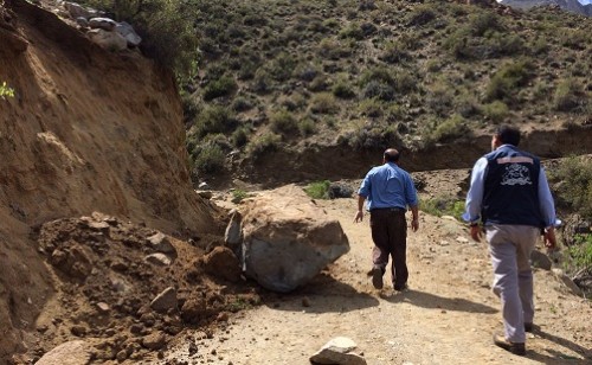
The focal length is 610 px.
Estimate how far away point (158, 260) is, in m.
6.45
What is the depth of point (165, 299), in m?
5.83
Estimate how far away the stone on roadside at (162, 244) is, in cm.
681.6
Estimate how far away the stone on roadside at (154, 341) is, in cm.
523.8
